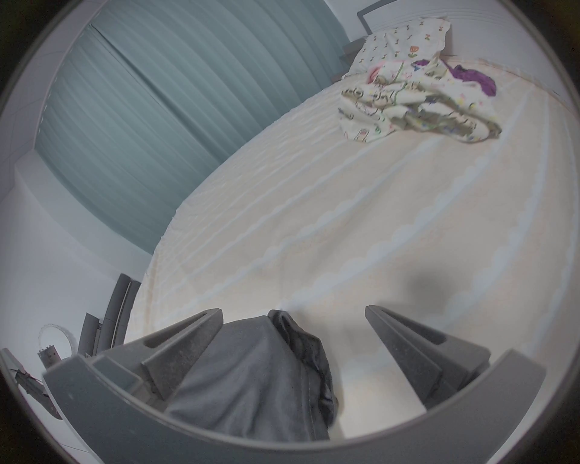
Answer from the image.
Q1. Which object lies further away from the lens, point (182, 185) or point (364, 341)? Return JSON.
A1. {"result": "point (182, 185)"}

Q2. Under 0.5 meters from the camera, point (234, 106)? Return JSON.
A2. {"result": false}

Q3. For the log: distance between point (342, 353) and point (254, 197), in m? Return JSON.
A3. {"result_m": 0.321}

